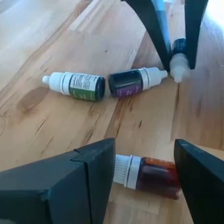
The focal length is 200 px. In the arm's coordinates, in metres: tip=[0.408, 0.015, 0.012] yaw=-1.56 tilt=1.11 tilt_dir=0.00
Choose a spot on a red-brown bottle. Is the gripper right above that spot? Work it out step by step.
Red-brown bottle: at (150, 174)
Where the gripper would land: (145, 157)
Gap right in the image ≈ 0.002 m
Gap up in the image ≈ -0.010 m
Image right, in the arm's axes = (cos(yaw), sin(yaw)) = (cos(-1.56), sin(-1.56)) = (0.011, -1.000)
Image up, in the arm's axes = (-sin(yaw), cos(yaw)) = (1.000, 0.011)
Move = gap right × image right + gap up × image up = 0.002 × (0.011, -1.000) + (-0.010) × (1.000, 0.011) = (-0.010, -0.002) m
New position = tip + move = (0.408, 0.015) + (-0.010, -0.002) = (0.398, 0.013) m
Length of the move = √((-0.010)² + (-0.002)²) = 0.010 m
Lined up (within 0.02 m)? 0.010 < 0.02, so yes
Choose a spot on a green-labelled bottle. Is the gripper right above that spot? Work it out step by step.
Green-labelled bottle: at (78, 84)
Where the gripper would land: (145, 157)
Gap right in the image ≈ -0.047 m
Gap up in the image ≈ 0.056 m
Image right, in the arm's axes = (cos(yaw), sin(yaw)) = (cos(-1.56), sin(-1.56)) = (0.011, -1.000)
Image up, in the arm's axes = (-sin(yaw), cos(yaw)) = (1.000, 0.011)
Move = gap right × image right + gap up × image up = -0.047 × (0.011, -1.000) + 0.056 × (1.000, 0.011) = (0.055, 0.048) m
New position = tip + move = (0.408, 0.015) + (0.055, 0.048) = (0.463, 0.063) m
Length of the move = √(0.055² + 0.048²) = 0.073 m
Lined up (within 0.02 m)? 0.073 ≥ 0.02, so no
